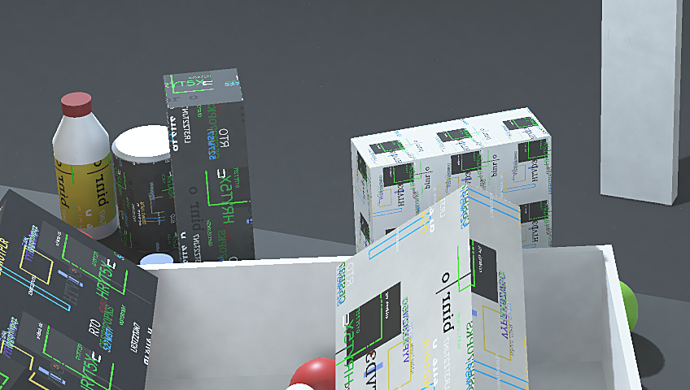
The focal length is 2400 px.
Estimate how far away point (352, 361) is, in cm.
189.3
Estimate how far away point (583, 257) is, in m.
2.125
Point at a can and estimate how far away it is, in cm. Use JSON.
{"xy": [145, 189], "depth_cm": 234.9}
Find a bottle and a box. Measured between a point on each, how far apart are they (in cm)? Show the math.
Bottle: pixel (85, 169), depth: about 237.7 cm
Box: pixel (209, 166), depth: about 222.5 cm
Gap in the image plane: about 13.2 cm
Depth gap = 237.7 - 222.5 = 15.2 cm
Total distance = sqrt(gap in the image plane^2 + depth gap^2) = sqrt(13.2^2 + 15.2^2) = 20.1 cm
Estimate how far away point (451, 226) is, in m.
1.851
